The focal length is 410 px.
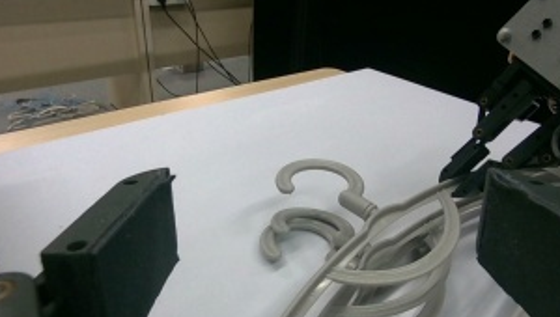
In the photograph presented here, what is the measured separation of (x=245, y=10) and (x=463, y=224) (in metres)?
1.863

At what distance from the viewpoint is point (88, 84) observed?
2.535m

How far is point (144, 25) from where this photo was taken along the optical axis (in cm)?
173.6

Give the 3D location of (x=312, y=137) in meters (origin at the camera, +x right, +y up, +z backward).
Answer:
(0.039, 0.026, -0.487)

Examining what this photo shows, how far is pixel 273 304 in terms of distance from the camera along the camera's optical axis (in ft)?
0.859

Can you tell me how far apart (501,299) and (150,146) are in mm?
361

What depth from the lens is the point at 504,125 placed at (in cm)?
27.9

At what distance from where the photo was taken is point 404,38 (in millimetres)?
1228

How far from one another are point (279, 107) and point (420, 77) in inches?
31.36

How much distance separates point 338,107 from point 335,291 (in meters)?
0.354

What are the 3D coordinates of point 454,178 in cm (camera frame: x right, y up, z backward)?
(13.1, -1.5, -29.8)

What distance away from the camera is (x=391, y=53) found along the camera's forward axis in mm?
1288

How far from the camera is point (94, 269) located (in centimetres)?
6.6

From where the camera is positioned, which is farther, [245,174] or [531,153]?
[245,174]

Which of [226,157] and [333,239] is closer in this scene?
[333,239]

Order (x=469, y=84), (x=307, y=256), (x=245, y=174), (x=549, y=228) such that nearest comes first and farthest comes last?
(x=549, y=228)
(x=307, y=256)
(x=245, y=174)
(x=469, y=84)

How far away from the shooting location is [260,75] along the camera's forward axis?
1.749m

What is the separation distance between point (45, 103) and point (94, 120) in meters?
2.057

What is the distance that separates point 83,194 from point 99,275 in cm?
33.1

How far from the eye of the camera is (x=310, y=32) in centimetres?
154.1

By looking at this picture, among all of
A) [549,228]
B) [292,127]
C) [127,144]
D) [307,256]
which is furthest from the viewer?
[292,127]

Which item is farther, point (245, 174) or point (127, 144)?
point (127, 144)

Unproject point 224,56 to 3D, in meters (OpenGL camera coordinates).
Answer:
(-0.274, 0.509, -2.046)
